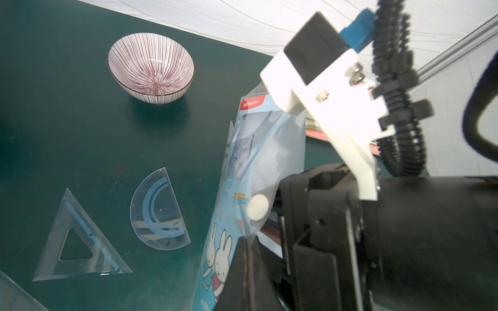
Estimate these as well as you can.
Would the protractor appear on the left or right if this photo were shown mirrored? Right.
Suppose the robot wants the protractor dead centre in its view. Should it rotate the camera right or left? Left.
